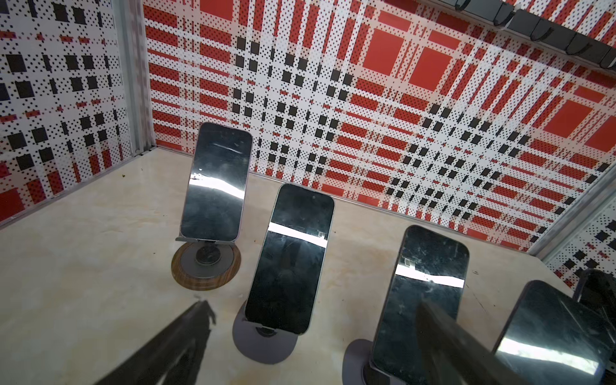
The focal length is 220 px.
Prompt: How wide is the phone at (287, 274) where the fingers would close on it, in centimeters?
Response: about 6.9 centimeters

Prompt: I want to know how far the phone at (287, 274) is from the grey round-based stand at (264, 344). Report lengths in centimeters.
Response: about 9.6 centimeters

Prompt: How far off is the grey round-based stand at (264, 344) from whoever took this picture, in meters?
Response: about 0.261 meters

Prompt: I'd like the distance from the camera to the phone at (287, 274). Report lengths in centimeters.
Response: about 23.7 centimeters

